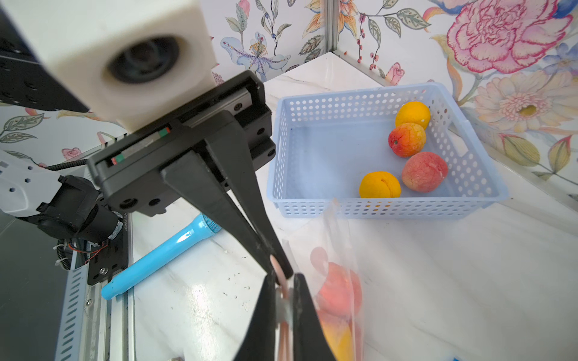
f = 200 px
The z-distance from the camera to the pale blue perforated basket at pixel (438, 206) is 31 centimetres.
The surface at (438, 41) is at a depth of 44 centimetres.
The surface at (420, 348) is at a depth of 26 centimetres.
